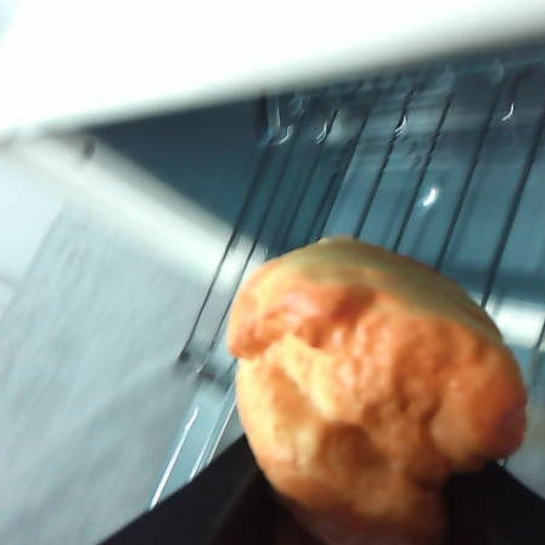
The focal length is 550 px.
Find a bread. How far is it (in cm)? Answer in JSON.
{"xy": [381, 386], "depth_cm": 7.9}
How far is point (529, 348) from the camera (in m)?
0.24
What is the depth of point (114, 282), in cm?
53.1
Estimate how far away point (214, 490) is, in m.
0.08
